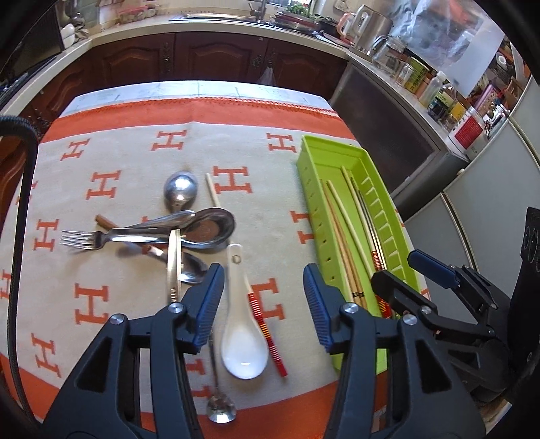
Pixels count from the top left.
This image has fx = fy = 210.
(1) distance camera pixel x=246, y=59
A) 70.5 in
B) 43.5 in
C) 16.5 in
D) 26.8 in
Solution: D)
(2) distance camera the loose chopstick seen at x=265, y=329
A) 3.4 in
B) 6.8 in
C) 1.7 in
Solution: B)
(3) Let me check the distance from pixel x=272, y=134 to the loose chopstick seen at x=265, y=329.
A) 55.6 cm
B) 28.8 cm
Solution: B)
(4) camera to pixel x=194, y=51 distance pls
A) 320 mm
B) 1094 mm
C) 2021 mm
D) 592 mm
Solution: D)
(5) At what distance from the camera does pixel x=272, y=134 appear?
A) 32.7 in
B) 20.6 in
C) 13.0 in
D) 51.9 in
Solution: C)
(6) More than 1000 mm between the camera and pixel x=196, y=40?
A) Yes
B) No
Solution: B)
